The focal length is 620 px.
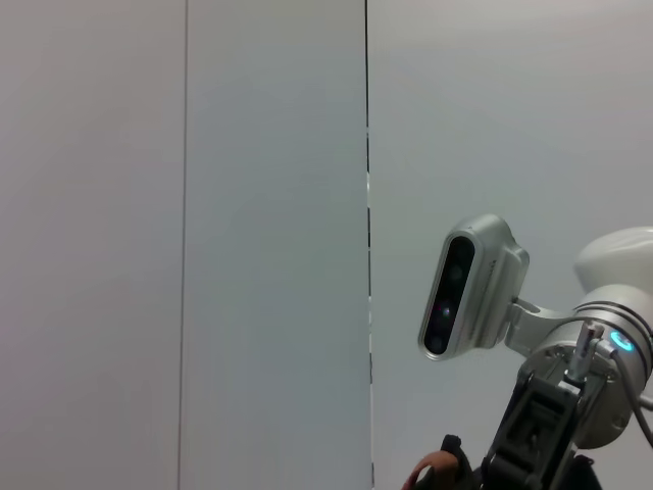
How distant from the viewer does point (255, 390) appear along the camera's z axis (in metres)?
0.71

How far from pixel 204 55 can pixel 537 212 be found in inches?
18.04

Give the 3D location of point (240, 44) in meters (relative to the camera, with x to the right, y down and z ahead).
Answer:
(-0.088, -0.225, 0.690)

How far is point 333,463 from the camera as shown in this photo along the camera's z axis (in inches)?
32.45

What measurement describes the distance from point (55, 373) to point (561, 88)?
66.9 cm

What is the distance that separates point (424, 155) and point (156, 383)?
0.48m

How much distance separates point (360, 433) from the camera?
88.2 cm

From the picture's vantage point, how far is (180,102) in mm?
620

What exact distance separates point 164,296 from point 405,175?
41.4cm

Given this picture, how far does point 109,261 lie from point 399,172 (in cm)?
45.9

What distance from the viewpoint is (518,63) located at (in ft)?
2.67

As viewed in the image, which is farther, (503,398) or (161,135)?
(503,398)

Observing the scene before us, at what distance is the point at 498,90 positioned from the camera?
0.82m

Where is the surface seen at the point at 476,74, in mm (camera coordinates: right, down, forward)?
(209, -231, 833)

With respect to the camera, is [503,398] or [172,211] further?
[503,398]

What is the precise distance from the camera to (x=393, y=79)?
0.87 meters

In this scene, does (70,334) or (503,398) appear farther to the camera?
(503,398)

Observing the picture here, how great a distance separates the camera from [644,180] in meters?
0.76

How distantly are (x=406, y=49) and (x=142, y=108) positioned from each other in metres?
0.42

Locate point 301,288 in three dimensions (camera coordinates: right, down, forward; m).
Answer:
(-0.023, 0.051, 0.779)

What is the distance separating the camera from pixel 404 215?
87.9 cm
